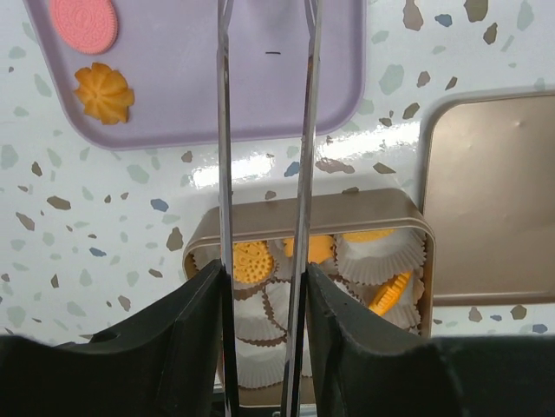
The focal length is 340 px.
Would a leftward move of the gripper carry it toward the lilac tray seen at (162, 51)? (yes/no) yes
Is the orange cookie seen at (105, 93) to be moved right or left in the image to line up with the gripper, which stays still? right
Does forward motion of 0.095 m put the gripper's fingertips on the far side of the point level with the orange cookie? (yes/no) no
